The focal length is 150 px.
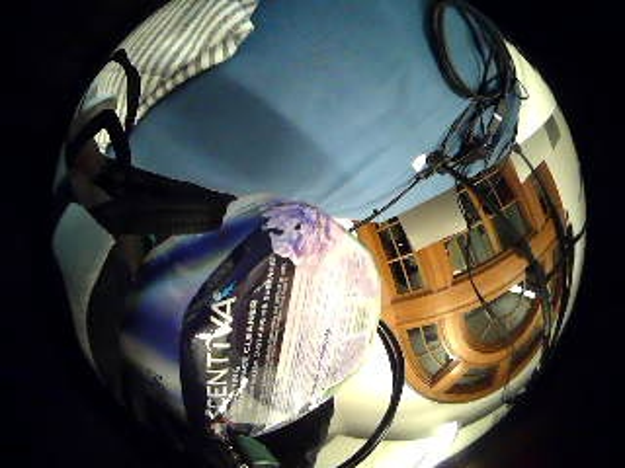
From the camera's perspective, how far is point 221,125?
0.336ft

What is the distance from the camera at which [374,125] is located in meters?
0.134

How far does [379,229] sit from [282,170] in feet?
5.070

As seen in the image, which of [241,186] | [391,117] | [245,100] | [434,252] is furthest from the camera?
[434,252]

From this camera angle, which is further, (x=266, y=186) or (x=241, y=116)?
(x=266, y=186)

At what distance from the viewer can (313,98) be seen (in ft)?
0.333

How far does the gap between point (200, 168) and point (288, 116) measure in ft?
0.386

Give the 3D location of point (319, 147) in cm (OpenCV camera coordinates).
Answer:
(0.2, -8.8, 15.3)

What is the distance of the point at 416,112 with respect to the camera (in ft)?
0.378

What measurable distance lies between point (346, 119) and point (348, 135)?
0.78 inches

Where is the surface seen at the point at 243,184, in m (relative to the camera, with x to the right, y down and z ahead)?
(-0.100, -0.056, 0.182)

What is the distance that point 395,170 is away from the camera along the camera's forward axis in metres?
0.210

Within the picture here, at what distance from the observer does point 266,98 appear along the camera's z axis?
9.3cm

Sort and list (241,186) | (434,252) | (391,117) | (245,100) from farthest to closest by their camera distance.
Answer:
(434,252)
(241,186)
(391,117)
(245,100)

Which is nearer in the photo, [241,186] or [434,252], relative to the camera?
[241,186]

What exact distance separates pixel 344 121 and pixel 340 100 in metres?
0.024

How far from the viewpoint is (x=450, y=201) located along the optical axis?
75.1 centimetres

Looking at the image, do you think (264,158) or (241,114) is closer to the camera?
(241,114)

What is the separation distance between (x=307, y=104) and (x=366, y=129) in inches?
2.74

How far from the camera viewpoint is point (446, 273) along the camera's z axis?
3.785 ft

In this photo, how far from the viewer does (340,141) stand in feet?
0.491

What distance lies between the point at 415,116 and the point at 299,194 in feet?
0.622

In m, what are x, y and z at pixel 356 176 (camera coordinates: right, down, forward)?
(0.058, -0.073, 0.210)
